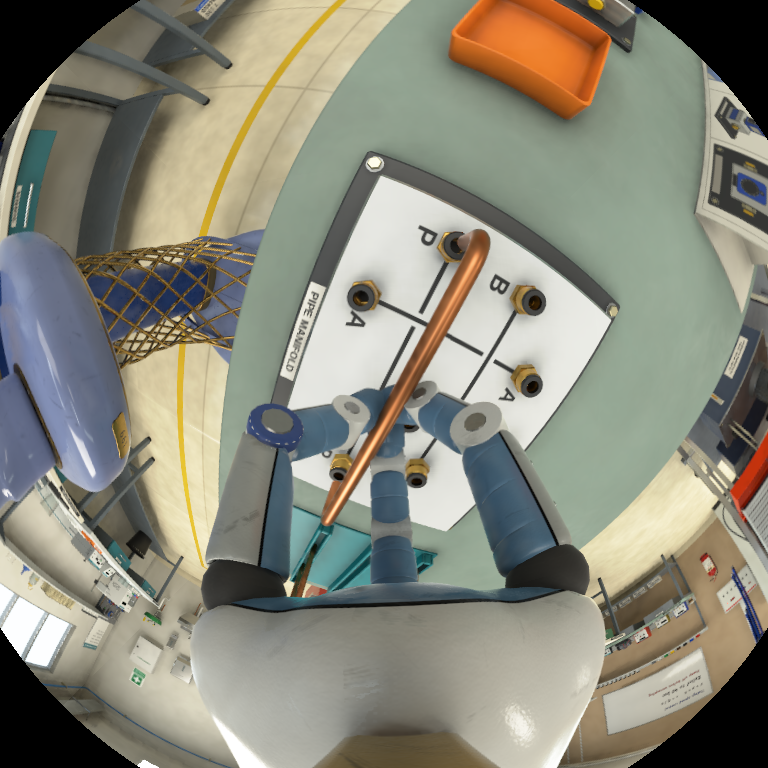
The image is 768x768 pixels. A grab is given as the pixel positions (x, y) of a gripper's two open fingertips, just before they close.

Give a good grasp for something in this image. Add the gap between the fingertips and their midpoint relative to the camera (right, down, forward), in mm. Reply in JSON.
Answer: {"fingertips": [[515, 328], [533, 266]], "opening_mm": 41, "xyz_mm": [87, -53, 149]}

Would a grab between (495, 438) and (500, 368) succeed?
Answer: No

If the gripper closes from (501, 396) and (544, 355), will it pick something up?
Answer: Yes

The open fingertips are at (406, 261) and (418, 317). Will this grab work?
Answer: No

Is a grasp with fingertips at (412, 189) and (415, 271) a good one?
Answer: No

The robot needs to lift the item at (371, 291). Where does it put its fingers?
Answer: [[348, 269], [386, 321]]

